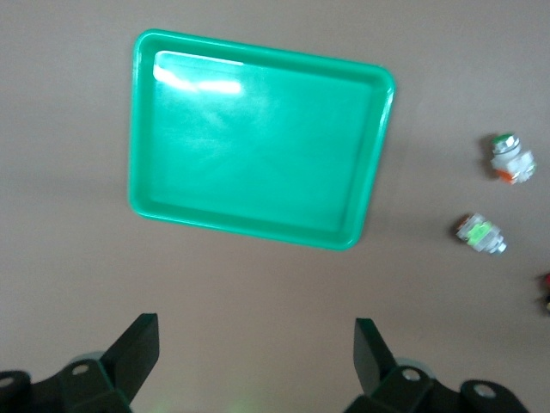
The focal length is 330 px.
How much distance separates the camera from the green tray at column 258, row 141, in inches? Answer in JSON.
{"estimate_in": 18}
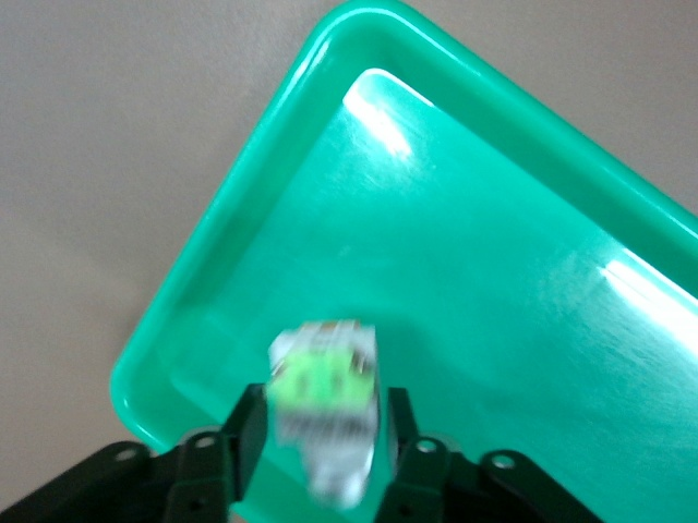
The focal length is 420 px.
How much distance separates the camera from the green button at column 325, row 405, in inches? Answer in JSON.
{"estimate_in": 5}
